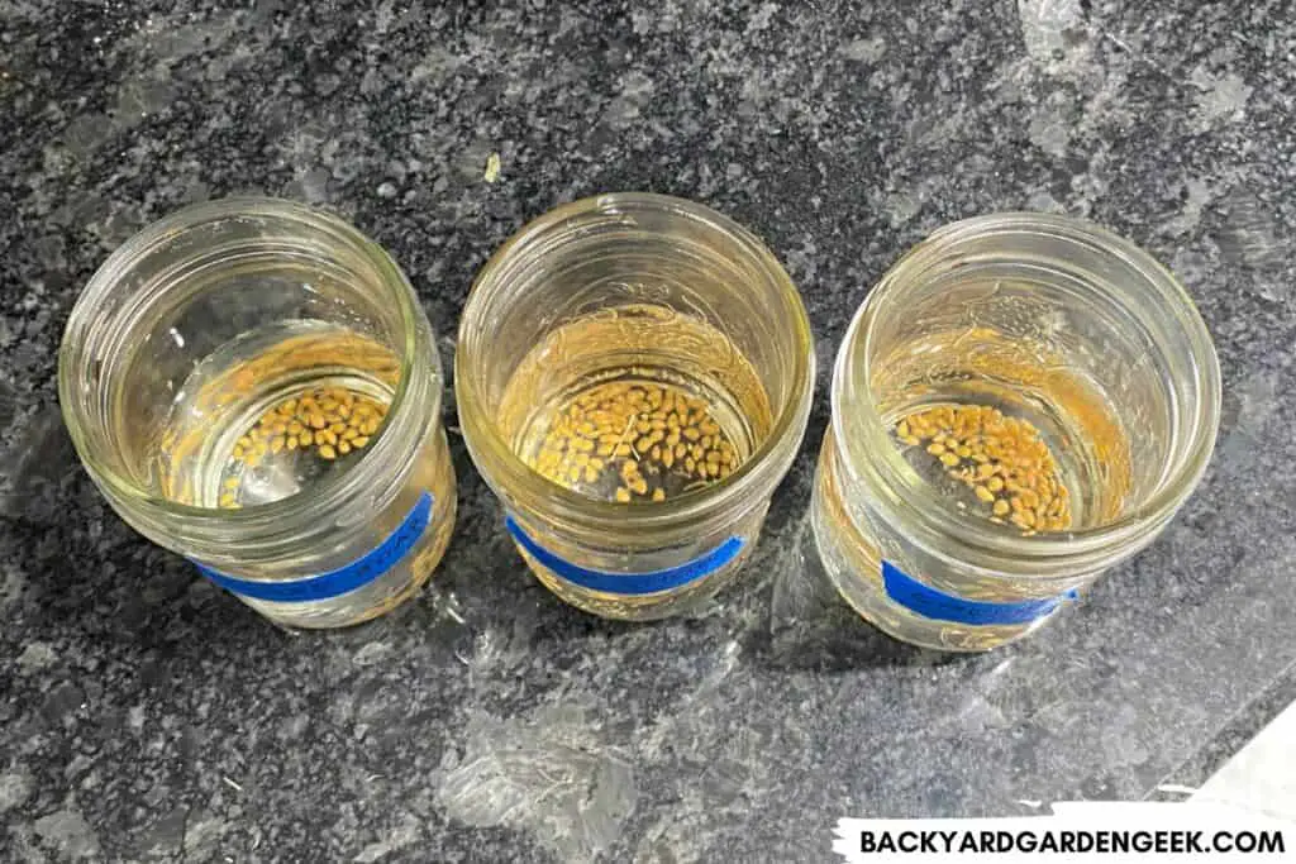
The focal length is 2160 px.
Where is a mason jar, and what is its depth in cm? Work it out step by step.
Location: (1014, 424)
Edge pixels: (873, 623), (1134, 249)
Span in pixels = √((1134 - 873)² + (623 - 249)²) = 456 px
True span ≈ 11.5 cm
Distance = focal length × true span / span in pixels = 2160 × 11.5 / 456 = 54.5 cm
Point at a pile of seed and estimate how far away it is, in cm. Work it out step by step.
Location: (637, 442)
Edge pixels: (546, 439), (733, 444)
Span in pixels = √((733 - 546)² + (444 - 439)²) = 187 px
True span ≈ 5.0 cm
Distance = focal length × true span / span in pixels = 2160 × 5.0 / 187 = 57.8 cm
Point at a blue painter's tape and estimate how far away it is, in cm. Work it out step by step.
Location: (627, 578)
Edge pixels: (515, 539), (735, 557)
Span in pixels = √((735 - 515)² + (557 - 539)²) = 221 px
True span ≈ 5.5 cm
Distance = focal length × true span / span in pixels = 2160 × 5.5 / 221 = 53.8 cm
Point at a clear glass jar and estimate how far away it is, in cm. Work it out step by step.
Location: (265, 409)
Edge pixels: (144, 229), (400, 598)
Span in pixels = √((400 - 144)² + (598 - 229)²) = 449 px
True span ≈ 11.4 cm
Distance = focal length × true span / span in pixels = 2160 × 11.4 / 449 = 54.8 cm
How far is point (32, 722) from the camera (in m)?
0.56
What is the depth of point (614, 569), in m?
0.53
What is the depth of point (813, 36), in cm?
62.8
